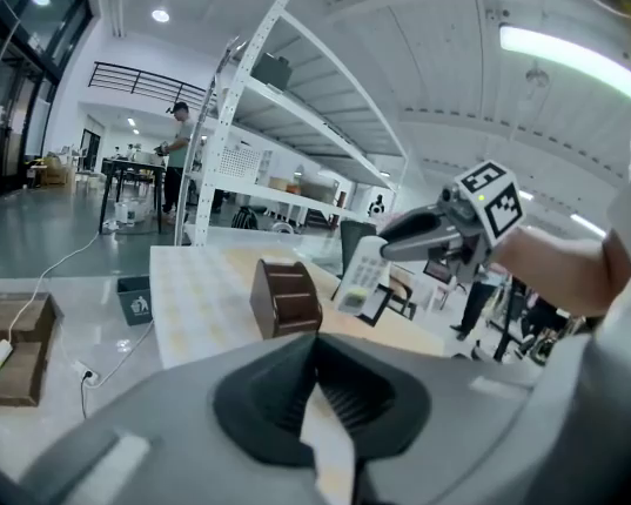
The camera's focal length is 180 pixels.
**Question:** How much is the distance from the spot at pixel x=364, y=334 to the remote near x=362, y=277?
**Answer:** approx. 24.5 centimeters

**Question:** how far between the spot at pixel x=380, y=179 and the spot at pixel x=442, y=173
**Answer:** approx. 336.8 centimeters

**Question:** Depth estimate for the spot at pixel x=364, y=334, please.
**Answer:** approx. 42.1 centimeters

